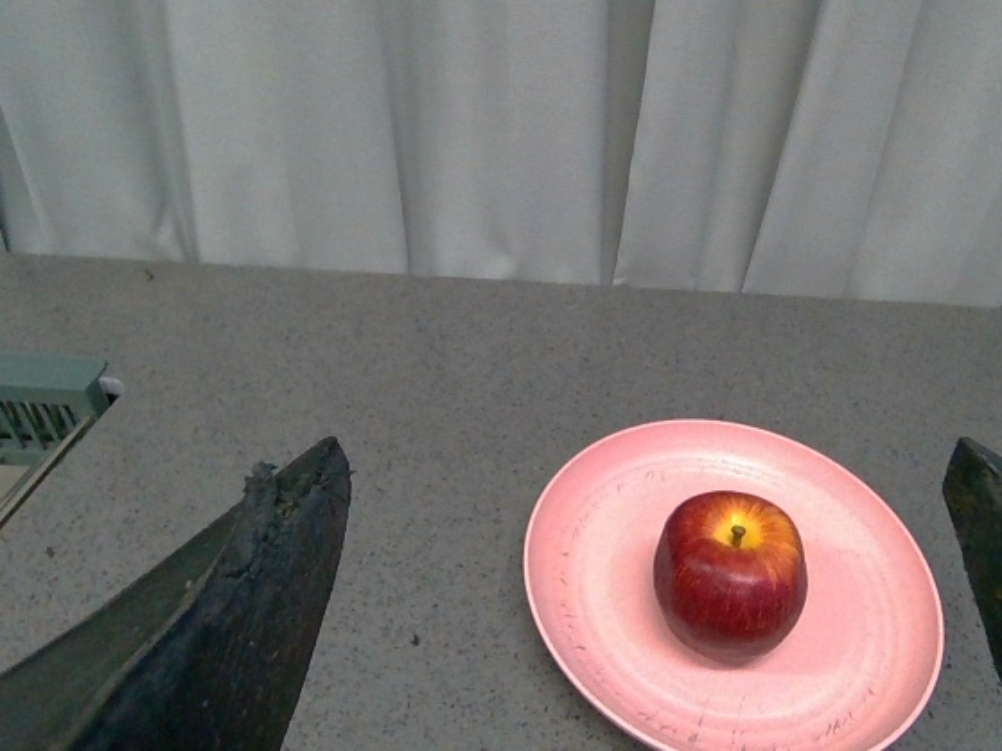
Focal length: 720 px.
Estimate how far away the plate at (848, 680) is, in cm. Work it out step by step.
Real size ≈ 22.5 cm
Edges: (527, 585), (934, 585)
Size in pixels = 934 − 527 = 407 px
Depth = focal length × real size / size in pixels = 720 × 22.5 / 407 = 39.8 cm
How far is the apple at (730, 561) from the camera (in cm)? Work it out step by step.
Real size ≈ 8.1 cm
Edges: (730, 491), (730, 660)
Size in pixels = 660 − 491 = 169 px
Depth = focal length × real size / size in pixels = 720 × 8.1 / 169 = 34.5 cm
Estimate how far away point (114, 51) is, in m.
0.606
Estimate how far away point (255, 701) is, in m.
0.076
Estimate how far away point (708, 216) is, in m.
0.674
